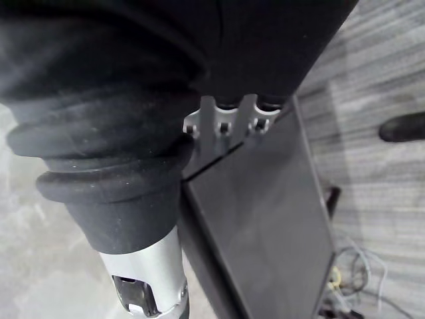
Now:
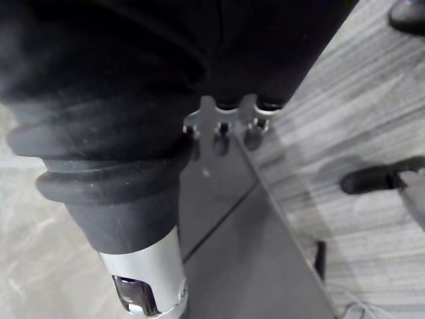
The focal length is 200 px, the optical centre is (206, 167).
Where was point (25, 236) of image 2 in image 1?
hidden
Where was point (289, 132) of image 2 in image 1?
[337, 59]
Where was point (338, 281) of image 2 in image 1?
[342, 227]
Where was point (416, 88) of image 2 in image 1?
out of view
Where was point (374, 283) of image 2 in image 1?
[378, 233]
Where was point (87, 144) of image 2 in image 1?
on the gripper
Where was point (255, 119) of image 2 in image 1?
on the gripper
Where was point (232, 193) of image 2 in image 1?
hidden
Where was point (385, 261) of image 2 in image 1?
[398, 214]
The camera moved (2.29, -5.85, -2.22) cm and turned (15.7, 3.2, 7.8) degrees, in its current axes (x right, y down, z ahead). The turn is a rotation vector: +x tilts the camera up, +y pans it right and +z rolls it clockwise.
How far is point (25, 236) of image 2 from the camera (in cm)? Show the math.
Match in image 1: hidden, so can't triangulate
Estimated depth ≈ 14.9 cm
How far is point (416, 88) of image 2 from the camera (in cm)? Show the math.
Match in image 1: out of view, so can't triangulate
Estimated depth ≈ 41.0 cm
